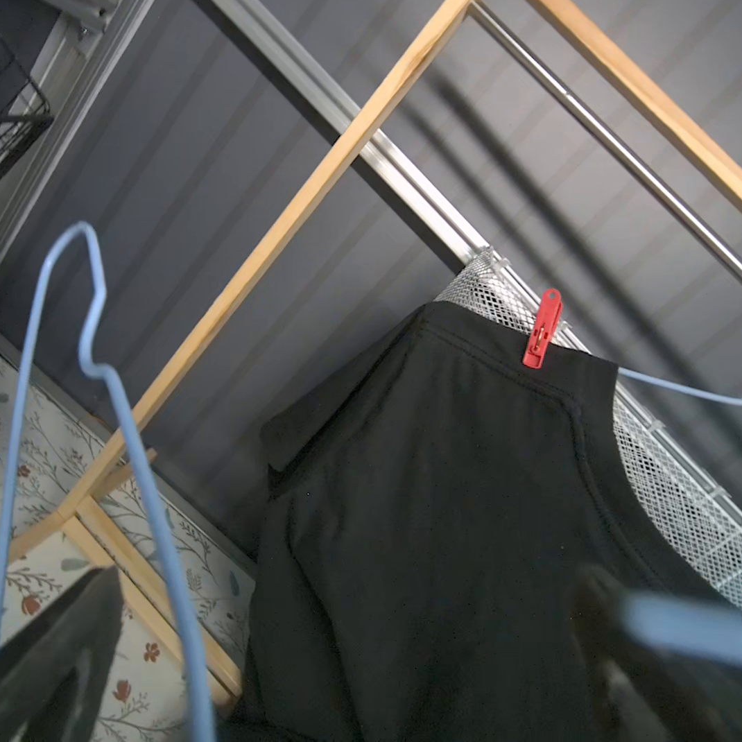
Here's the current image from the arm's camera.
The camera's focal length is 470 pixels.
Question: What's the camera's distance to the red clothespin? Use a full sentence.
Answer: Along the camera's viewing axis, the red clothespin is 34 centimeters out.

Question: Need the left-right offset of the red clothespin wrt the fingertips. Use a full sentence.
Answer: Measured sideways from the fingers, the position of the red clothespin is 15 centimeters to the right.

